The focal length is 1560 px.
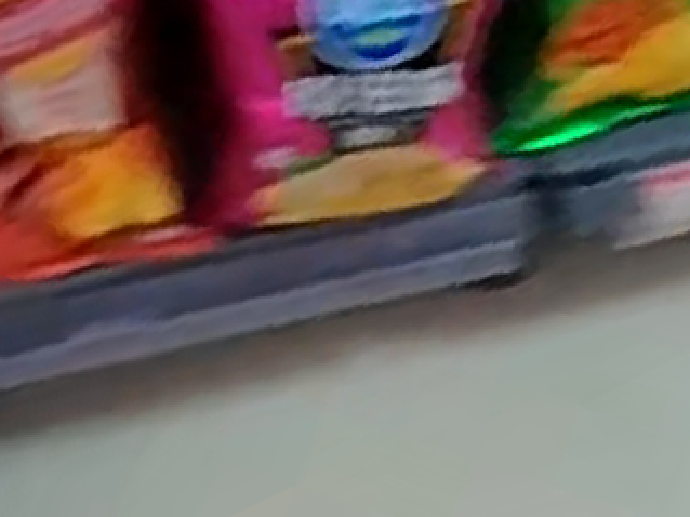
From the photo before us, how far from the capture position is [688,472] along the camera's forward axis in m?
1.045

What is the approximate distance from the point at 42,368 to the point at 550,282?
314mm

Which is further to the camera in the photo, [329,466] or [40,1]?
[329,466]

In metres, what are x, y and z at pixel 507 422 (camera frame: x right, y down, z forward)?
(0.098, 0.100, 0.948)

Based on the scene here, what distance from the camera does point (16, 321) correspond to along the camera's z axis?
80.0 cm

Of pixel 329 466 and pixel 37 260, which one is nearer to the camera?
pixel 37 260

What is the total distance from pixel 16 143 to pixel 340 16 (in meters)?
0.176

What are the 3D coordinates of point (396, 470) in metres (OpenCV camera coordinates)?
(0.032, 0.130, 0.953)

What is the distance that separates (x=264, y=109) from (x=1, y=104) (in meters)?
0.133

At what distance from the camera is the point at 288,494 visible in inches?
37.45

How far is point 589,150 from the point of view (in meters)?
0.844

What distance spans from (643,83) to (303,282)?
20.3 centimetres

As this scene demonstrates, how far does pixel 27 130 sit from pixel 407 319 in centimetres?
30.2

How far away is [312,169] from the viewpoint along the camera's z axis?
0.737 meters

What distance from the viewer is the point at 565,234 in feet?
2.726

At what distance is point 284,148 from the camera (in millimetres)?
721

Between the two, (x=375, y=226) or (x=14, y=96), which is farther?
(x=375, y=226)

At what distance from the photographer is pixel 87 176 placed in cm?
75.4

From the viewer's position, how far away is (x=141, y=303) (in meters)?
0.816

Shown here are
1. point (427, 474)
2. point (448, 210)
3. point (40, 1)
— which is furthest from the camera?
point (427, 474)

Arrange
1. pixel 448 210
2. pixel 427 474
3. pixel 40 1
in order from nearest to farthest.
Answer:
pixel 40 1 < pixel 448 210 < pixel 427 474

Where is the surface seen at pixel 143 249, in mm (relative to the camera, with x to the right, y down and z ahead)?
(-101, -4, 783)

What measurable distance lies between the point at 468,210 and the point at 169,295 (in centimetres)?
16.2
